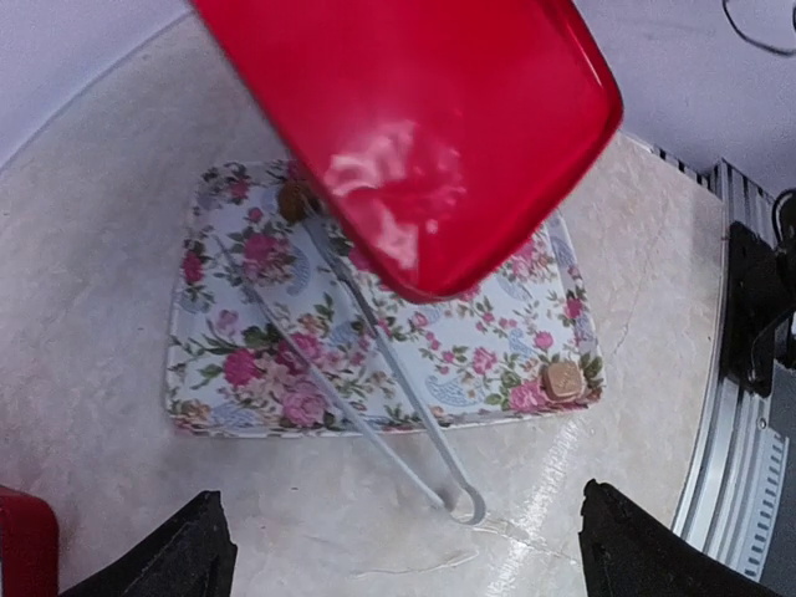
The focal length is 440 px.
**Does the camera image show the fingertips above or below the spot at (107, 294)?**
Below

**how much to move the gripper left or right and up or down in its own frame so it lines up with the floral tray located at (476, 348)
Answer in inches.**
2.1 in to the right; 3.0 in down

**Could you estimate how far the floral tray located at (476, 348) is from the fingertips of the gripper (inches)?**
Around 8.5 in

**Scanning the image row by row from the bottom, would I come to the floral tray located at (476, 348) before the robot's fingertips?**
No

